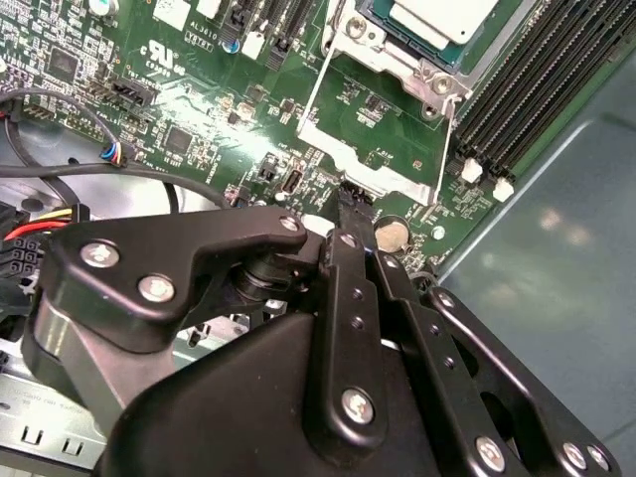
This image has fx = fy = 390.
### Distance of the cpu cover near <309, 99> from the lens? Answer in a sentence.
Its depth is about 18.5 centimeters.

### What is the direct line distance between pixel <523, 168> and the cpu cover near <309, 99>? Answer in a sentence.
They're about 11.6 centimeters apart.

### distance camera pixel <168, 226>
Tell me briefly.
8.7 centimeters from the camera.

### Checking: how far is pixel <510, 310> from my camera right now? Answer in a sentence.
That's 17.9 centimeters.

